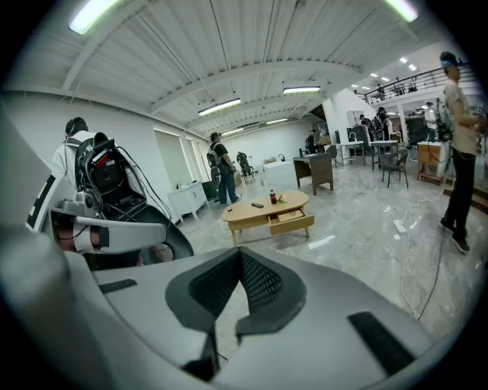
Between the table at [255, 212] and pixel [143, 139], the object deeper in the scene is pixel [143, 139].
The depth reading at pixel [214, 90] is 227 cm.
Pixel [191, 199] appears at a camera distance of 258 cm.
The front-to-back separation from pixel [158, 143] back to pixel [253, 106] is 93 cm.
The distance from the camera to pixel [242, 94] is 283 cm.
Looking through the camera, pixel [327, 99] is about 323 cm away.
